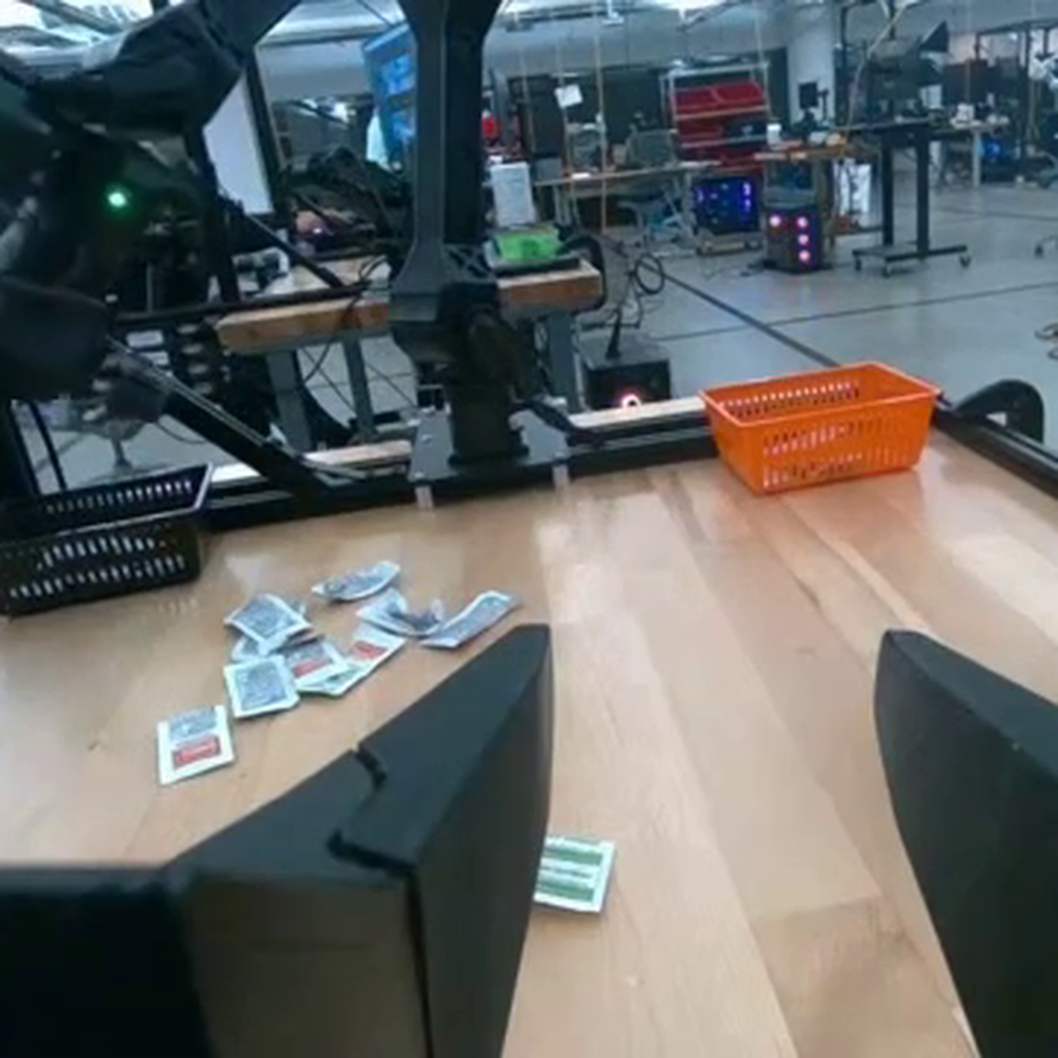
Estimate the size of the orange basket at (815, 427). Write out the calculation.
True size ≈ 15.7 cm
Opposite edges: (719, 444), (934, 410)
Size in pixels = √((934 − 719)² + (444 − 410)²) = 218 px
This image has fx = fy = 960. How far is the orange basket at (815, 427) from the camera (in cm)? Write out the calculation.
Distance from the camera = focal length × true size ÷ size in pixels = 960 × 15.7 ÷ 218 = 69.1 cm
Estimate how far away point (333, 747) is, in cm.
44.0
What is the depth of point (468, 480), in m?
0.745
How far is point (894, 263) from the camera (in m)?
4.767
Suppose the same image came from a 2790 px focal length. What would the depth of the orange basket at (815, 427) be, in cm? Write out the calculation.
Distance from the camera = focal length × true size ÷ size in pixels = 2790 × 15.7 ÷ 218 = 200.9 cm
